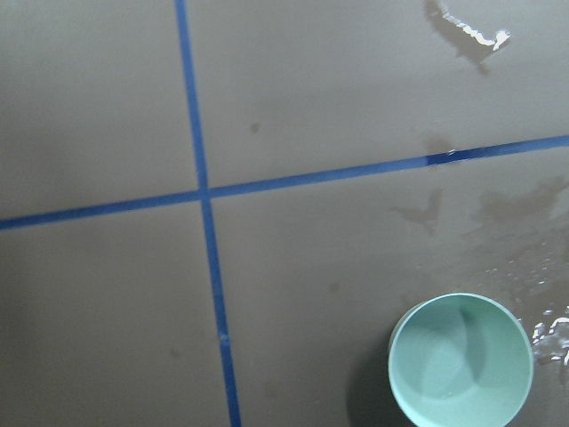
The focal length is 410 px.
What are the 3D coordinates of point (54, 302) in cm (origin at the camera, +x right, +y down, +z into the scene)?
(-21.5, 8.0, 38.6)

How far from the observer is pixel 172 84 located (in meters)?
0.400

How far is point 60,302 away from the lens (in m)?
0.386

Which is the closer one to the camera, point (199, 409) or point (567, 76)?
point (199, 409)

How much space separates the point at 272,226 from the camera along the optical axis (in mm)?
395

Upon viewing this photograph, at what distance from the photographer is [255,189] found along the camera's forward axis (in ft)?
1.303

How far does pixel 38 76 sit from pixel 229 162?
20.3 centimetres

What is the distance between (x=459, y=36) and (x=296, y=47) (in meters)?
0.161

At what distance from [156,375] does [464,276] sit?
0.304m

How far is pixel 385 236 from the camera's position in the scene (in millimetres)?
396

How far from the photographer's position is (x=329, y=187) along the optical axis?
15.71 inches

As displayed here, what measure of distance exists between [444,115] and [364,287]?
7.26 inches

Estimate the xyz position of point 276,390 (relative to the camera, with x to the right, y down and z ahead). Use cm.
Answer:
(-0.7, 16.2, 38.4)

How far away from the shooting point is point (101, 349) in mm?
383

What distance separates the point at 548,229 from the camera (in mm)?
396

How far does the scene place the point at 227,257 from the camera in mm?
392

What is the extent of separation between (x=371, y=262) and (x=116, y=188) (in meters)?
0.253

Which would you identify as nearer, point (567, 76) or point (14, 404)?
point (14, 404)

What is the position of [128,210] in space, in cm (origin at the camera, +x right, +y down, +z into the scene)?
(-14.9, -0.5, 39.3)

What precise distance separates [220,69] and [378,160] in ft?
0.577
